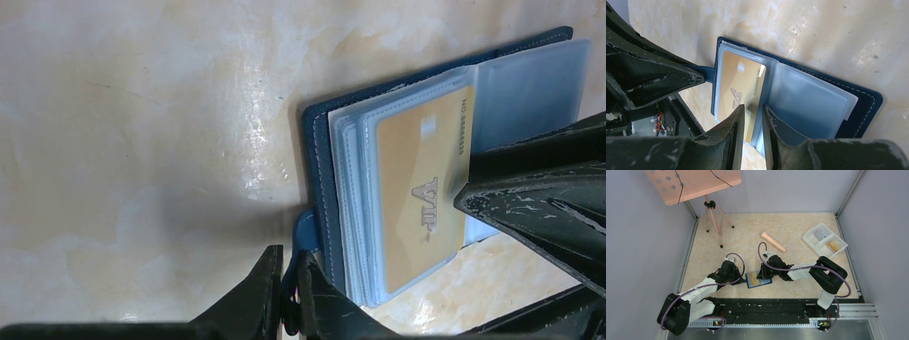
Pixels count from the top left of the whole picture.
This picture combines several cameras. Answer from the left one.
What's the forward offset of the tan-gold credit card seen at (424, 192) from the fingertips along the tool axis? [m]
Looks like 0.031 meters.
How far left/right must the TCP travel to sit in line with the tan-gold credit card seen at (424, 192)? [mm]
59 millimeters right, roughly.
